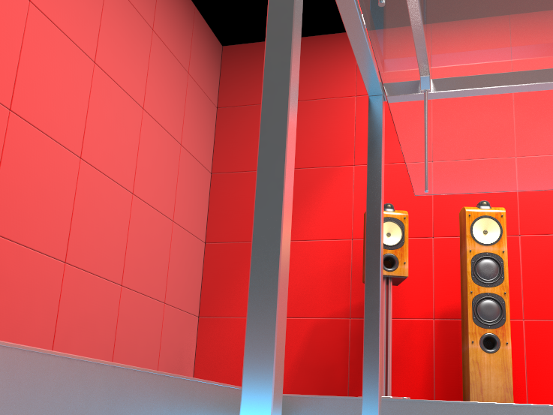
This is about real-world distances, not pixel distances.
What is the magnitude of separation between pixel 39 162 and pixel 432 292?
2.33 m

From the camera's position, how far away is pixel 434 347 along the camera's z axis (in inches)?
151

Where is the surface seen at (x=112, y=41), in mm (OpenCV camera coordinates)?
(-835, -846, 3447)

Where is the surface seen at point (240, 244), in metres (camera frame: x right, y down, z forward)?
(-0.24, 0.24, 4.40)

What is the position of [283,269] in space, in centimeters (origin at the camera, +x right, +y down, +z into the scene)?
(1, 5, 51)

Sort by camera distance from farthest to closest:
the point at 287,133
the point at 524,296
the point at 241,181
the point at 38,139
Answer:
1. the point at 241,181
2. the point at 524,296
3. the point at 38,139
4. the point at 287,133

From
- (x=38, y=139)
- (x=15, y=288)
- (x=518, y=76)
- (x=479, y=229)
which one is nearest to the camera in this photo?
(x=518, y=76)

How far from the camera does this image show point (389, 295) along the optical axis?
3.50 meters

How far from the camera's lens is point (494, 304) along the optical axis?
3287 millimetres

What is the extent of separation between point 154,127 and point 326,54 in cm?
146

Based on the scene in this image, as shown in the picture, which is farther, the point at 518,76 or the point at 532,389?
the point at 532,389

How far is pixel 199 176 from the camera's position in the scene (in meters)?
4.44

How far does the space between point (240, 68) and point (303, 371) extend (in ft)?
7.21

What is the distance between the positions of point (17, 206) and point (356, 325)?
214 centimetres

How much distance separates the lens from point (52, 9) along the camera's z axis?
2.96 metres

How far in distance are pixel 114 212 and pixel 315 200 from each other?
1441 millimetres

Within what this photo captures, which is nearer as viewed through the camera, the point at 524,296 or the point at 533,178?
the point at 533,178

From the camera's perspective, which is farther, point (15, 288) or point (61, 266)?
point (61, 266)

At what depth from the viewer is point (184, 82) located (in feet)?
14.0

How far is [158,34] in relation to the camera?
3.95 m

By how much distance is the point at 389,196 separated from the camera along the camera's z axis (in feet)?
13.8

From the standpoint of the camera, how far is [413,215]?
4120mm

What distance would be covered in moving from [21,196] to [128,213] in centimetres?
86
